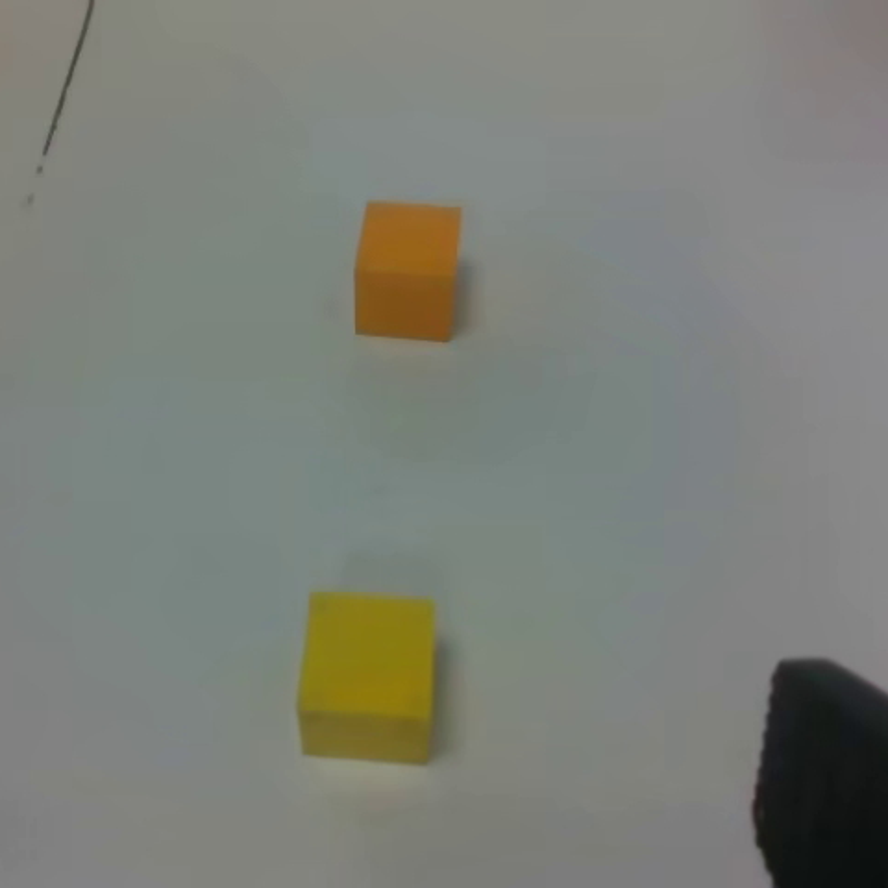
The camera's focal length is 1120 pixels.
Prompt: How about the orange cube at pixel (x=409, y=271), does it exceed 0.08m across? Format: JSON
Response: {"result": false}

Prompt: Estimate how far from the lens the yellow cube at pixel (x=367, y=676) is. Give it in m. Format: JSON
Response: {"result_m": 0.288}

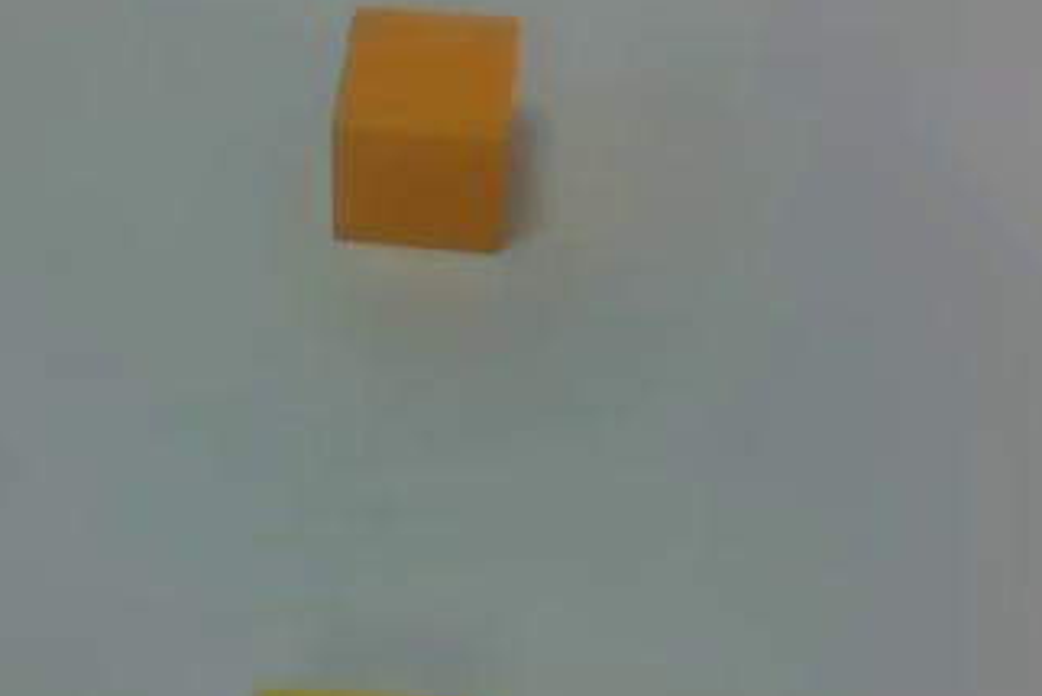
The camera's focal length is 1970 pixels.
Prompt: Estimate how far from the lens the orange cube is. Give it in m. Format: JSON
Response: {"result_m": 0.371}

